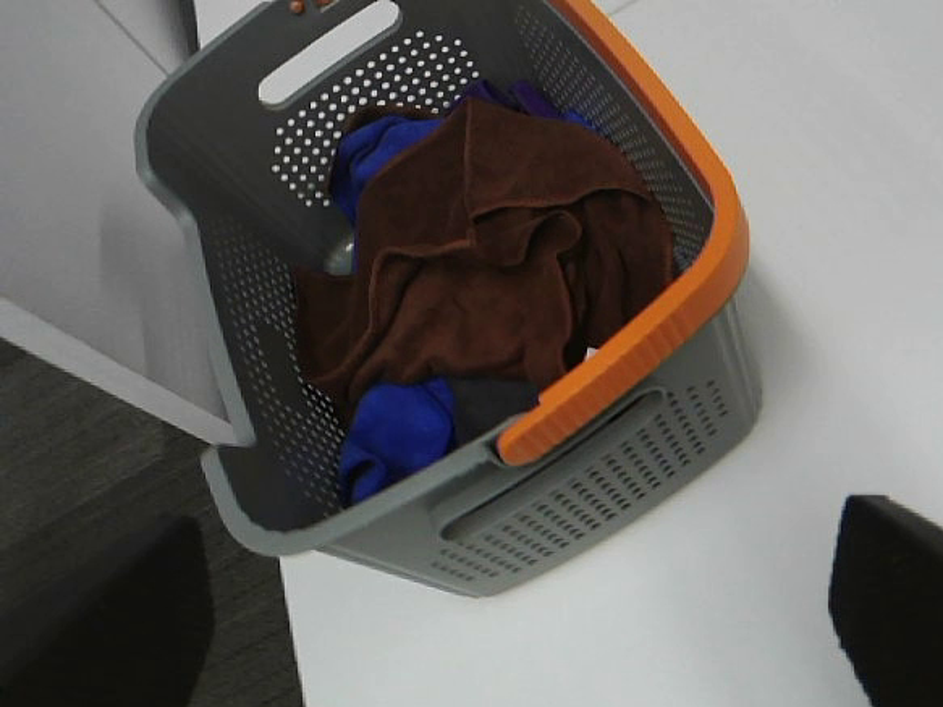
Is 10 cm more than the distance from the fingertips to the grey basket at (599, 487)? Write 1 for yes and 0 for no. 0
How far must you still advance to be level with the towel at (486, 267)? Roughly 39.0 cm ahead of the tips.
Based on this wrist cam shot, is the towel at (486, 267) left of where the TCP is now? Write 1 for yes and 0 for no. 1
